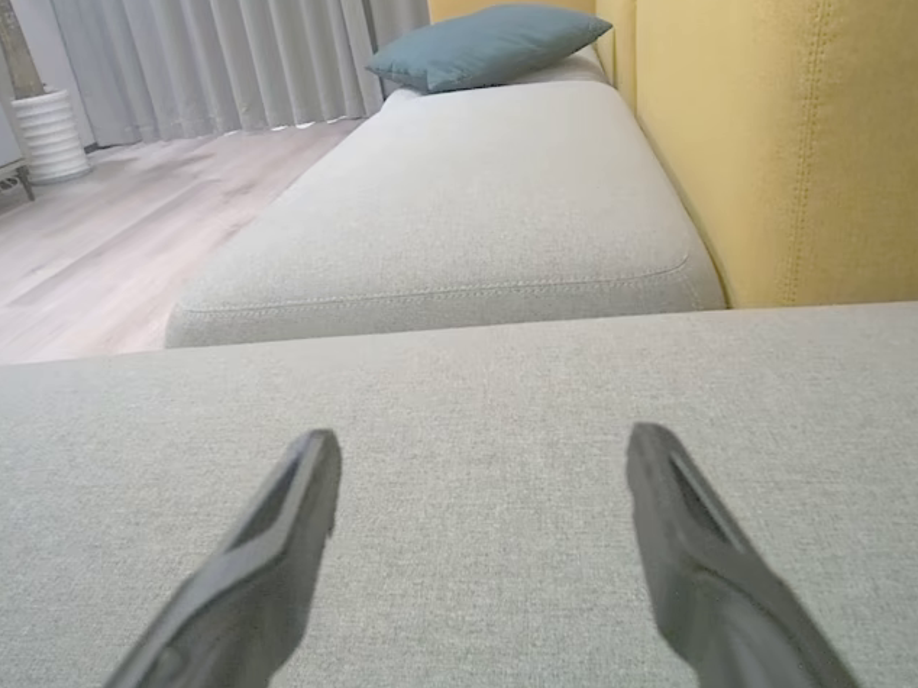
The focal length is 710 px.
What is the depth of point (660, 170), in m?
0.924
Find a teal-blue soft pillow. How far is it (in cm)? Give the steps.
Position in the image: (501, 42)
Edges: (386, 78), (594, 15)
Size in the image = √((594 - 386)² + (78 - 15)²) = 217 px
Physical size ≈ 52.2 cm
Depth = focal length · physical size / size in the image = 710 · 52.2 / 217 = 170.8 cm
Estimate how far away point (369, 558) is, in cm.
28.8
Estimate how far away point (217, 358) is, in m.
0.503
